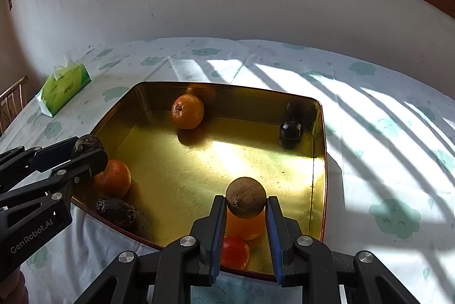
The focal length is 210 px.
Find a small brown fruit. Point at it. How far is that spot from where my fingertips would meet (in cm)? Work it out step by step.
Where the fingertips would meet: pixel (247, 206), depth ≈ 12.9 cm
Small brown fruit: pixel (245, 193), depth ≈ 11.3 cm
Ahead = object depth − fingertip depth = 11.3 − 12.9 = -1.6 cm
Right of the fingertips ≈ -0.1 cm
Down from the fingertips ≈ -1.2 cm
Distance = √(ahead² + right² + down²) = √((-1.6)² + (-0.1)² + (-1.2)²) = 2.0 cm
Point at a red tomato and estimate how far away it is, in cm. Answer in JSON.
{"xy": [236, 252], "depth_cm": 12.9}
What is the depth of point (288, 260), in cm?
6.9
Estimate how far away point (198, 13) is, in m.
0.54
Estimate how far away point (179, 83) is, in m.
0.23
